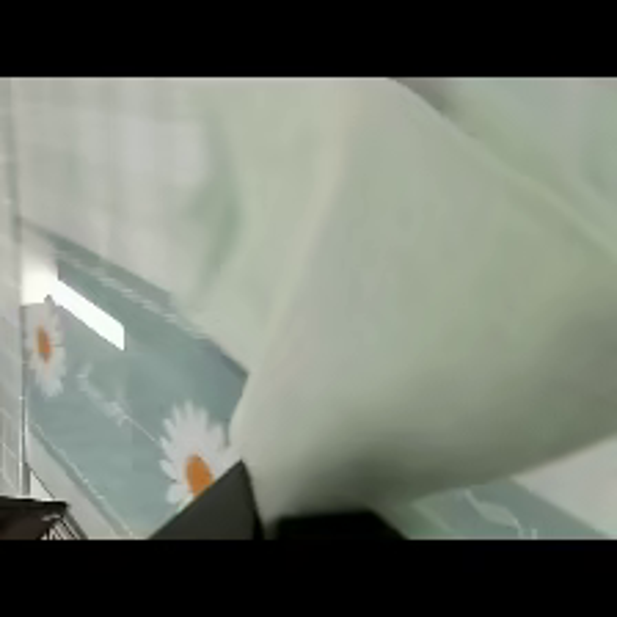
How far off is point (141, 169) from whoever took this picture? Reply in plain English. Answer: From the lens, point (141, 169) is about 50.6 cm away.
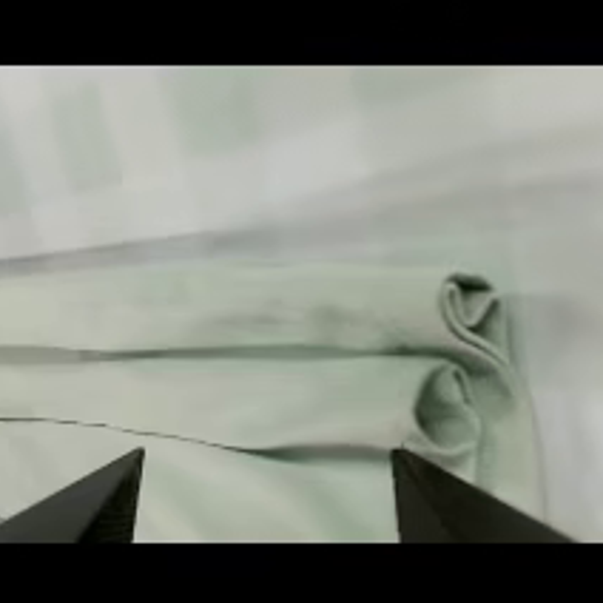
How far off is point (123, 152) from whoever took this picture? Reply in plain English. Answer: From the lens, point (123, 152) is about 27.0 cm away.
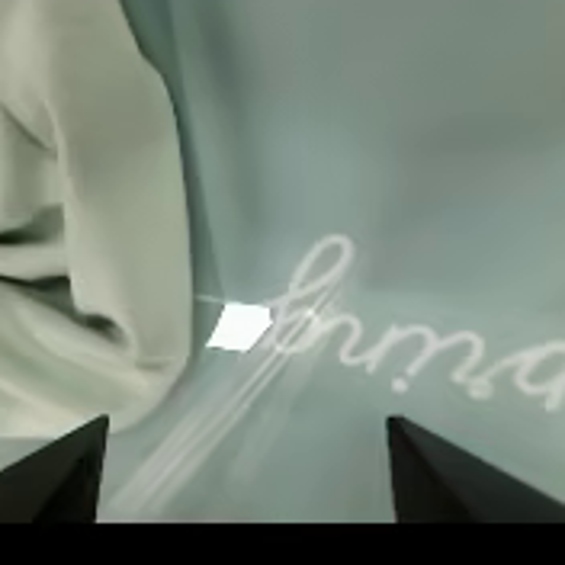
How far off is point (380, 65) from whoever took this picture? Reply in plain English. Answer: From the lens, point (380, 65) is about 16.5 cm away.
